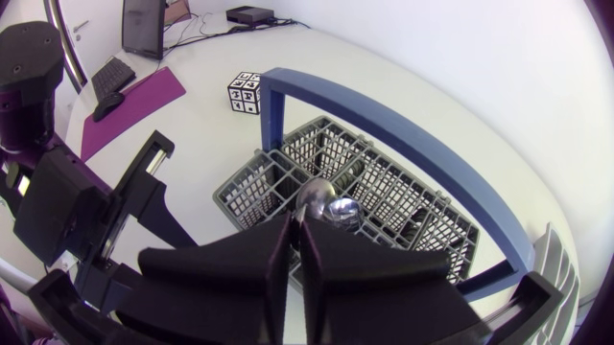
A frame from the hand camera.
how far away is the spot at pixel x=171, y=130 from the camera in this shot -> In camera coordinates, the spot at pixel x=171, y=130 has a depth of 39.5 centimeters.
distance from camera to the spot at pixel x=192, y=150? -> From the lens, the spot at pixel x=192, y=150 is about 36.3 centimeters away.
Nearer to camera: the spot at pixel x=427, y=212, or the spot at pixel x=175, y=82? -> Comparing how far the spot at pixel x=427, y=212 and the spot at pixel x=175, y=82 are from the camera, the nearer is the spot at pixel x=427, y=212.
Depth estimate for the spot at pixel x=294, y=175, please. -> The scene depth at the spot at pixel x=294, y=175 is 17.6 centimeters.
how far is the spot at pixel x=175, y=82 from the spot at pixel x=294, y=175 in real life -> The spot at pixel x=175, y=82 lies at a distance from the spot at pixel x=294, y=175 of about 52.4 centimeters.
